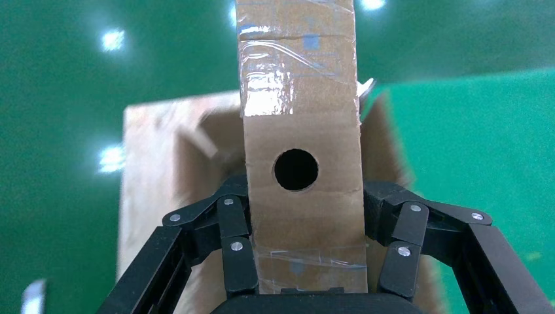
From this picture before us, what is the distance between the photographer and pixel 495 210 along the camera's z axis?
54.0 cm

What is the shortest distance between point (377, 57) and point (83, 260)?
2.390 feet

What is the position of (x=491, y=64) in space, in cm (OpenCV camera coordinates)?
(45.2, -20.4, 59.8)

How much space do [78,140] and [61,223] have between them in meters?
0.173

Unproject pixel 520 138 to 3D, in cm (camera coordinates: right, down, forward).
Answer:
(49.0, -4.5, 57.0)

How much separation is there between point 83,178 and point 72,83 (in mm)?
216

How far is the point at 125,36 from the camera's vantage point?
25.05 inches

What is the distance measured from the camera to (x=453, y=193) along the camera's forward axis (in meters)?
0.550

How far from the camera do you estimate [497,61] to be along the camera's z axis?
1.963 feet

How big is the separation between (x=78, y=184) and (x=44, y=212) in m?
0.085

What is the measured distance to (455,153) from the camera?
22.30 inches

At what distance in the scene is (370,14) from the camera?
623 millimetres

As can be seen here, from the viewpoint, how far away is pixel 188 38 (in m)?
0.627

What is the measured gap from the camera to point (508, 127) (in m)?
0.575

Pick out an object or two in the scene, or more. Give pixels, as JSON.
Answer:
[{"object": "box", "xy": [300, 216]}]
